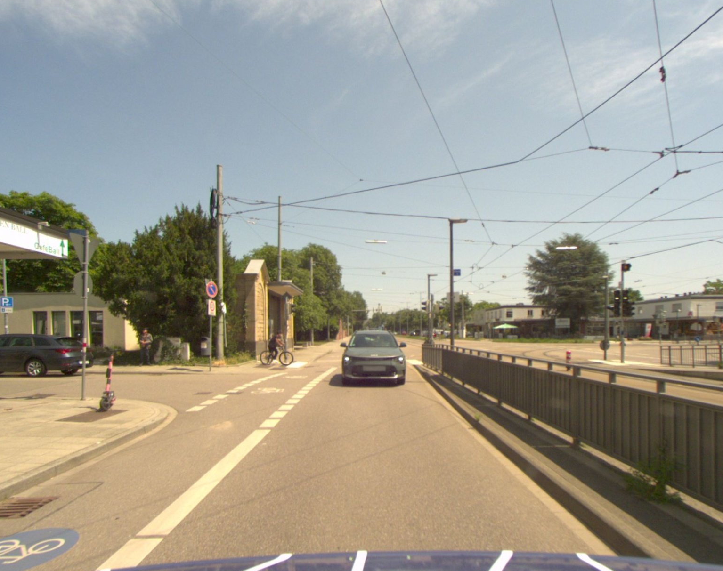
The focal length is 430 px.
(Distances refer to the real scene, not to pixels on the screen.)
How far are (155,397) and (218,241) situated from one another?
33.4 feet

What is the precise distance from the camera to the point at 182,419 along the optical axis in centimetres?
818

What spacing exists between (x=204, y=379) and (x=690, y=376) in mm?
16335

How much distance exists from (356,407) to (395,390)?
2567 millimetres

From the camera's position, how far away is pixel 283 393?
11.1 m

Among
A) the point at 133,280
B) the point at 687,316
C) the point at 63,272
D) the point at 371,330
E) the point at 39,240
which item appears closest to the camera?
the point at 39,240

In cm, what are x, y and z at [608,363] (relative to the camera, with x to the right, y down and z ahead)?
(1122, 360, 1919)

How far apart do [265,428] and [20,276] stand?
114 ft

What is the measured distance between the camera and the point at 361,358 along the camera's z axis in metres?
12.3

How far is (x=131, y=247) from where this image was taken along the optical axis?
63.0ft

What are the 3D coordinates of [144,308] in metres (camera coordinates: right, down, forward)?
(-8.75, 0.99, 17.28)

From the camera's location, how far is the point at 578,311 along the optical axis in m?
72.5

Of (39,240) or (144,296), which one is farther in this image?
(144,296)

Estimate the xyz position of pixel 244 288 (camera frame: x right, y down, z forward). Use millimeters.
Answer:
(-5996, 237, 22024)

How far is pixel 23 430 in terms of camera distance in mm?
6846

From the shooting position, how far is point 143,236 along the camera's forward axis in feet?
61.5

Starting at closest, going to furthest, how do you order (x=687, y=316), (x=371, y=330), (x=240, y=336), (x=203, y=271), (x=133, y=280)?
1. (x=371, y=330)
2. (x=133, y=280)
3. (x=203, y=271)
4. (x=240, y=336)
5. (x=687, y=316)

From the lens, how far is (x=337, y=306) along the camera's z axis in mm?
60519

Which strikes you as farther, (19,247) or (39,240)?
(39,240)

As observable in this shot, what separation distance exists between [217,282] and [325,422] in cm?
1329

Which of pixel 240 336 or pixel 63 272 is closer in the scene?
pixel 240 336

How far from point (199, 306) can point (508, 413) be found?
14624 mm

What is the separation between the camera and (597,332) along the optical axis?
218 ft
